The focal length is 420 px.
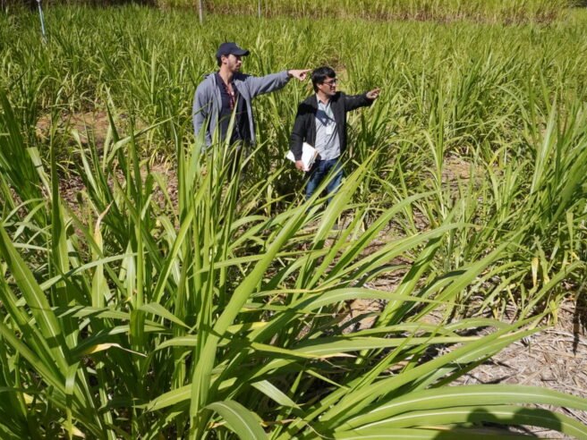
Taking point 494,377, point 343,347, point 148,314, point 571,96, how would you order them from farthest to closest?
point 571,96 > point 494,377 > point 148,314 > point 343,347

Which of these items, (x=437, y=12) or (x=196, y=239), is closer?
(x=196, y=239)

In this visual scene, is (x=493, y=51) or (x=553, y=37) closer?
(x=493, y=51)

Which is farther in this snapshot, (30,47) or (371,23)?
(371,23)

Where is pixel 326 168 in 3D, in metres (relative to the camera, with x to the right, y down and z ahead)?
(0.19, -0.30, 2.50)

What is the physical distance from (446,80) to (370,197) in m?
1.74

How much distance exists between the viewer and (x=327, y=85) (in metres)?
2.29

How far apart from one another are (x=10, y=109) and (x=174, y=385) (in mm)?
1333

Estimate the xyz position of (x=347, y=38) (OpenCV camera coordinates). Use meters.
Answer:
(0.83, -2.81, 6.52)

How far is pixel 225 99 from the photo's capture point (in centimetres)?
238

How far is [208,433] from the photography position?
42.0 inches

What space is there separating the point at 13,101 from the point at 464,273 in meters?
3.03

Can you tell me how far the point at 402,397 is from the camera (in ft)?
2.72

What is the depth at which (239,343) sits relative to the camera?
811 mm

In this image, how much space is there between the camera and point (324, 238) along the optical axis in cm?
113

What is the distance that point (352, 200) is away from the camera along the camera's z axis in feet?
8.38

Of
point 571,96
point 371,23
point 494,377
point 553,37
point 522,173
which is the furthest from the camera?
point 371,23

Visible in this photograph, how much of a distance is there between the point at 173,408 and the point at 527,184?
2.02 m

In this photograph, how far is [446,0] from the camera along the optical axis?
13.6 meters

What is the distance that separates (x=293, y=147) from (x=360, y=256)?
723 millimetres

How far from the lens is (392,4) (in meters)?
13.6

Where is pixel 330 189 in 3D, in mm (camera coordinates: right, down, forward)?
(230, -192, 2636)

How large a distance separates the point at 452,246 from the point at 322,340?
39.1 inches
